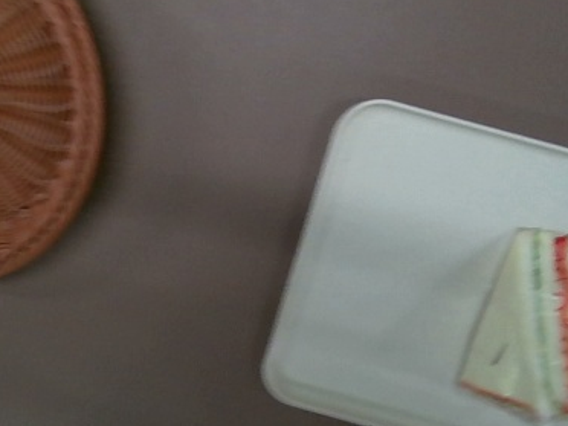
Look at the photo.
From where this photo was taken, how far away is the tray @ (402, 238)? Roughly is fine. The z-distance from the camera to the tray @ (402, 238) is 48 cm.
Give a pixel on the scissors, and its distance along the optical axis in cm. No scissors in view, so I can't say.
Point to the sandwich, then give the depth in cm. (533, 327), 50 cm
Distance of pixel (338, 408) from the lens? Roughly is fine. The distance between the lens and pixel (338, 408) is 51 cm.
